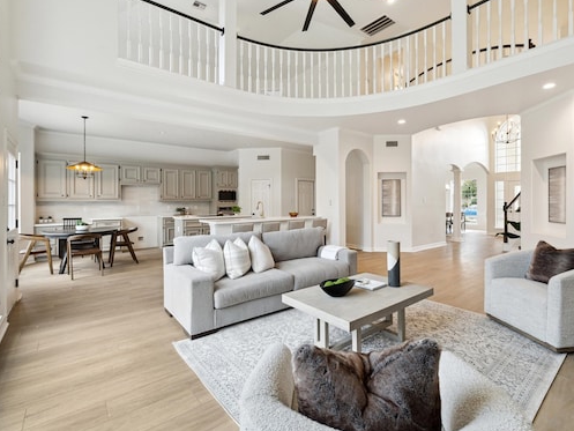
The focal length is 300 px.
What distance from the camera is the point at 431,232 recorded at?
288 inches

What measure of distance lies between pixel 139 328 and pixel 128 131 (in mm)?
4949

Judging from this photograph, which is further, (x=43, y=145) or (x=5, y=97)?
(x=43, y=145)

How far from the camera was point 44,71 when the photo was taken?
3.57m

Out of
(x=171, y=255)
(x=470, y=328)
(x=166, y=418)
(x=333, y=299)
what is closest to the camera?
(x=166, y=418)

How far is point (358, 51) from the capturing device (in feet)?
17.7

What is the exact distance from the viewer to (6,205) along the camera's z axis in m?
3.14

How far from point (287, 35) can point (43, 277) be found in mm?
6861

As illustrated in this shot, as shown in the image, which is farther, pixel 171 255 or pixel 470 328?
pixel 171 255

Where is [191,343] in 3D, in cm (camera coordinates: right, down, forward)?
(-81, 109, 261)

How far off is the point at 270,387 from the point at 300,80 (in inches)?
317

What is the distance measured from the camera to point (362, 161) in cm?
706

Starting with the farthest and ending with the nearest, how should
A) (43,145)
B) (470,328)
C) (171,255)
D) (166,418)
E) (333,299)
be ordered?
1. (43,145)
2. (171,255)
3. (470,328)
4. (333,299)
5. (166,418)

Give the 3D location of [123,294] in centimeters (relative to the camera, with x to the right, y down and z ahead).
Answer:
(-215, 102, 403)

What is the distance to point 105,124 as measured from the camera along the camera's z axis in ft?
19.4

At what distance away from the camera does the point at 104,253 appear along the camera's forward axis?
23.4 ft

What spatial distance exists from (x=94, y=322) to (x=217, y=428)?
83.9 inches

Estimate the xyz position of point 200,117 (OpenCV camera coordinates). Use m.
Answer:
(-1.40, -1.61, 4.81)

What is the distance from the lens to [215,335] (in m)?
2.73

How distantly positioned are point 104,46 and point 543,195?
6.98 m

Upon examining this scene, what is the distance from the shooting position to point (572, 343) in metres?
2.24

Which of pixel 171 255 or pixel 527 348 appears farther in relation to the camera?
pixel 171 255

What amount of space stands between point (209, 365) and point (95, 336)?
51.1 inches
